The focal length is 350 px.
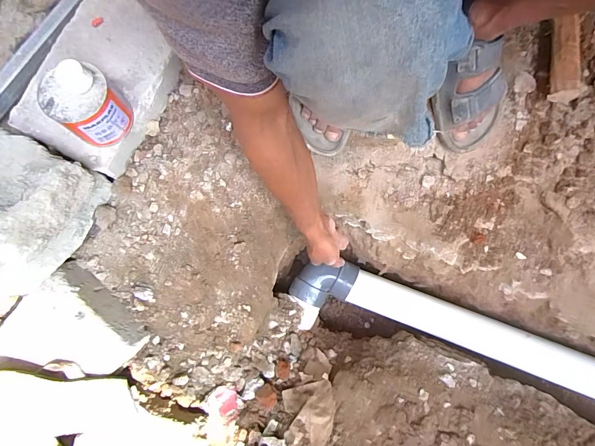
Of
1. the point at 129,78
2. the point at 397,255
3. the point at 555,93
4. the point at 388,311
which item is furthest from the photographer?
the point at 388,311

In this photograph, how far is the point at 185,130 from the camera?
0.639 m

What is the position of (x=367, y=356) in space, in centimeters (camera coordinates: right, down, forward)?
(13.8, 26.0, 69.3)

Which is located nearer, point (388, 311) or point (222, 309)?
point (222, 309)

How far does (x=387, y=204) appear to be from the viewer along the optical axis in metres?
0.672

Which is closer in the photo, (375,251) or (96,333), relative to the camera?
(96,333)

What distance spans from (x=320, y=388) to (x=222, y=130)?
1.668 ft

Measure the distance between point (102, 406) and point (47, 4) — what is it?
764mm

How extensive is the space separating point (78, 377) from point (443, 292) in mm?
736

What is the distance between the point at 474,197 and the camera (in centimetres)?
64.0

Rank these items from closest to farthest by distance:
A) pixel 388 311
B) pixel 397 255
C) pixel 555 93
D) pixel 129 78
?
pixel 555 93
pixel 129 78
pixel 397 255
pixel 388 311

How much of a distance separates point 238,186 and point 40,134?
0.344 m

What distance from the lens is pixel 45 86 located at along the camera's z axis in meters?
0.516

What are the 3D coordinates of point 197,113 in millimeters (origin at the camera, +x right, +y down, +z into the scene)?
(-182, -200, 642)

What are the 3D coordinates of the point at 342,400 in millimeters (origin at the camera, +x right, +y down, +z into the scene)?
(81, 319, 635)

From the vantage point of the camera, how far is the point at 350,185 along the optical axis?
0.653 meters

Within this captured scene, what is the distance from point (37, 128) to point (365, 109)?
61.3 cm

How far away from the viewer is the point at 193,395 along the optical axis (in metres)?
0.657

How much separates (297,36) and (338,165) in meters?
0.421

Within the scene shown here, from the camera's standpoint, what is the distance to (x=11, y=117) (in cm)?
59.5

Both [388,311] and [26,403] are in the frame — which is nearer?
[26,403]

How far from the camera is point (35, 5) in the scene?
0.684 meters

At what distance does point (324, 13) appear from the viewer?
0.201m
